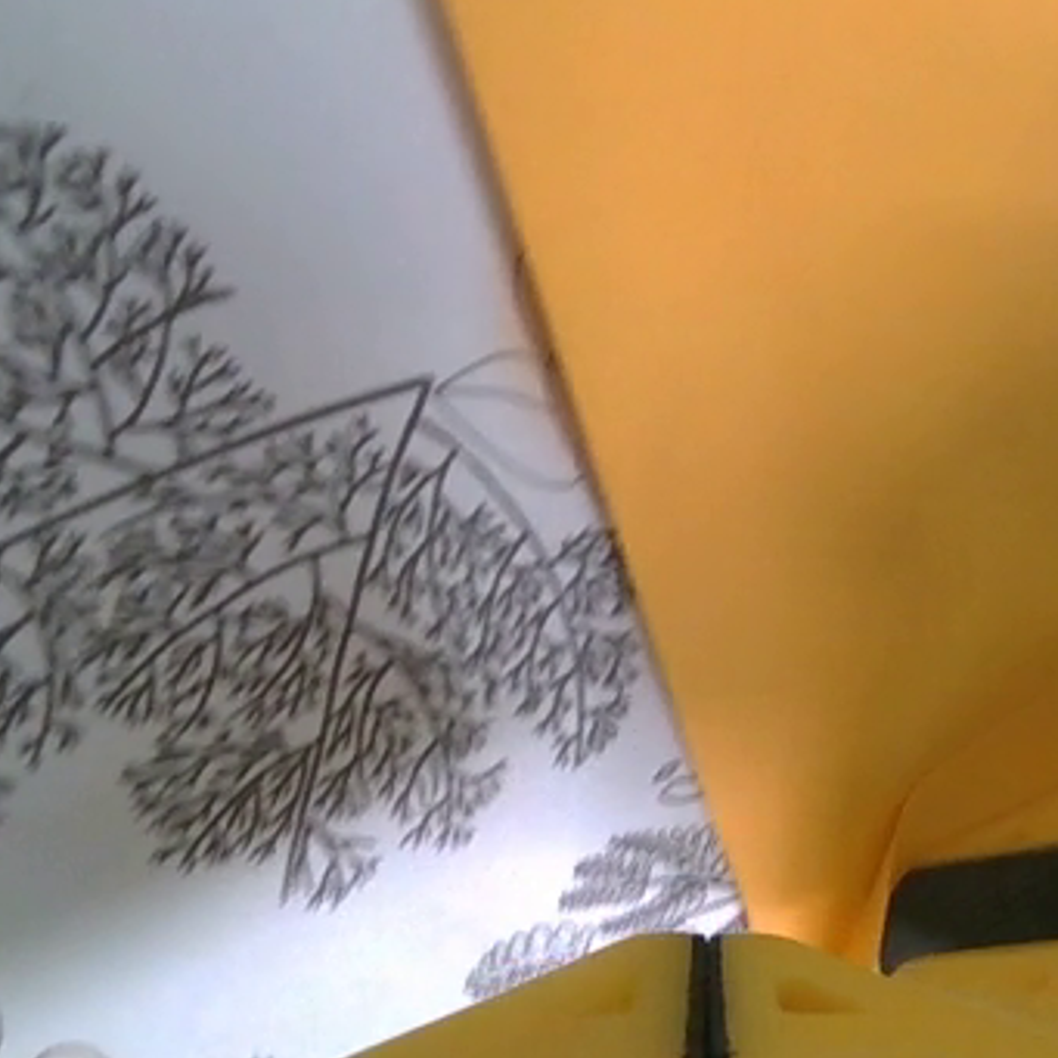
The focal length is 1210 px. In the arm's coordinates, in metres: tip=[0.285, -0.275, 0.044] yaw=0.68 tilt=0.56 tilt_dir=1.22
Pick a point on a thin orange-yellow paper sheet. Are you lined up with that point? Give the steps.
Thin orange-yellow paper sheet: pixel (870, 91)
Going straight down, the gripper lands at: (562, 846)
Error right in the picture: about 0.033 m
Error up in the picture: about 0.073 m
Picture right, in the arm's axes = (cos(yaw), sin(yaw)) = (cos(0.68), sin(0.68)) = (0.778, 0.629)
Picture up, in the arm's axes = (-sin(yaw), cos(yaw)) = (-0.629, 0.778)
Move = error right * picture right + error up * picture up = 0.033 * (0.778, 0.629) + 0.073 * (-0.629, 0.778) = (-0.020, 0.078) m
Target = tip + move = (0.285, -0.275) + (-0.020, 0.078) = (0.265, -0.197) m
Length of the move = sqrt((-0.020)^2 + 0.078^2) = 0.081 m
Lined up (within 0.02 m)? 0.081 >= 0.02, so no
